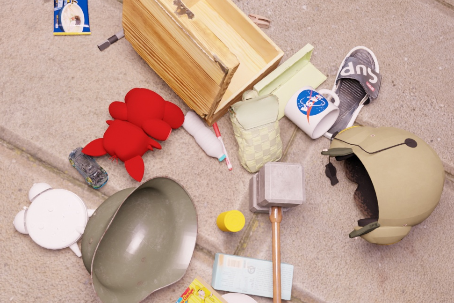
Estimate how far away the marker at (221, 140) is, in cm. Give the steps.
Edge pixels: (214, 123), (231, 170)
Real size parallel to the image plane ≈ 12.1 cm
Apparent size = sqrt((231 - 214)^2 + (170 - 123)^2) = 50 px
Focal length ≈ 430 px
Depth = focal length * real size / apparent size = 430 * 12.1 / 50 = 104.1 cm
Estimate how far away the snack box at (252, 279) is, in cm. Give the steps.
Edge pixels: (212, 270), (292, 282)
Real size parallel to the image plane ≈ 17.9 cm
Apparent size = sqrt((292 - 212)^2 + (282 - 270)^2) = 81 px
Depth = focal length * real size / apparent size = 430 * 17.9 / 81 = 95.0 cm
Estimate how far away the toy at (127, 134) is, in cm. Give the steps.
Edge pixels: (174, 104), (130, 176)
Real size parallel to the image plane ≈ 18.7 cm
Apparent size = sqrt((174 - 130)^2 + (176 - 104)^2) = 84 px
Depth = focal length * real size / apparent size = 430 * 18.7 / 84 = 95.7 cm
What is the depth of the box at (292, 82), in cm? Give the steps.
Edge pixels: (257, 94), (313, 46)
Real size parallel to the image plane ≈ 17.7 cm
Apparent size = sqrt((313 - 257)^2 + (94 - 46)^2) = 74 px
Depth = focal length * real size / apparent size = 430 * 17.7 / 74 = 102.9 cm
